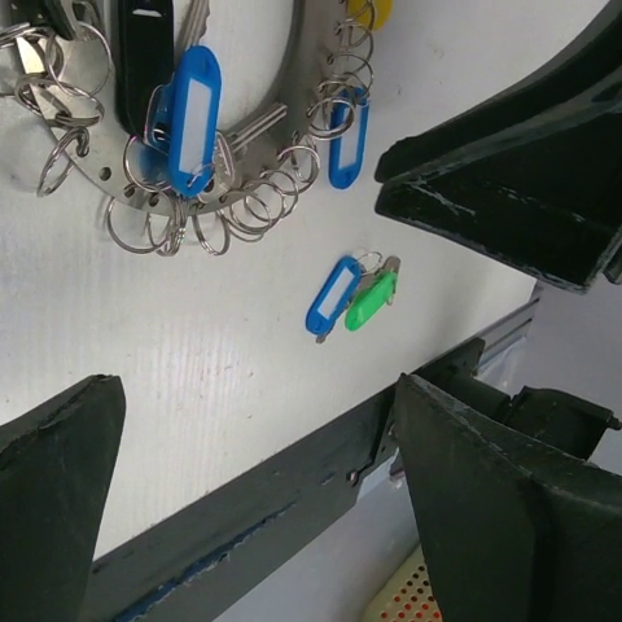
Which side edge of the image does the blue tag at 198,80 manage to be nearer to than the green tag at 377,294, left or right? Answer: left
If an editor dragged the two together until they overlapped, respecting occlusion by depth, which of the green tag at 377,294 or the blue tag at 198,80 would stay fully visible? Answer: the blue tag
Turning the picture a quarter turn counterclockwise, is the green tag at 377,294 then above or below the blue tag at 198,80? Answer: above
Were the two exactly the same model, which would appear bigger in this gripper's view, the blue tag at 198,80 or the green tag at 377,294? Answer: the blue tag
